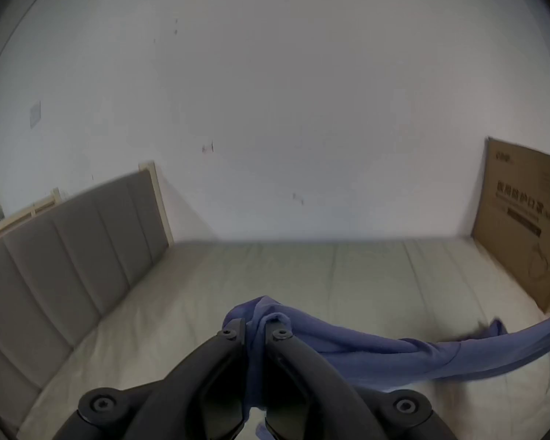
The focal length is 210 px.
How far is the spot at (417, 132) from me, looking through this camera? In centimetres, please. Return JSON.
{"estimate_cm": 64.7}
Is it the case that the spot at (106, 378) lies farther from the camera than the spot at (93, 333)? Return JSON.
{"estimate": false}
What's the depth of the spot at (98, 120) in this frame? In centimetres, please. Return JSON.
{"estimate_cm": 70.7}
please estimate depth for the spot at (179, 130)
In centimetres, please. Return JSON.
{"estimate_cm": 72.6}
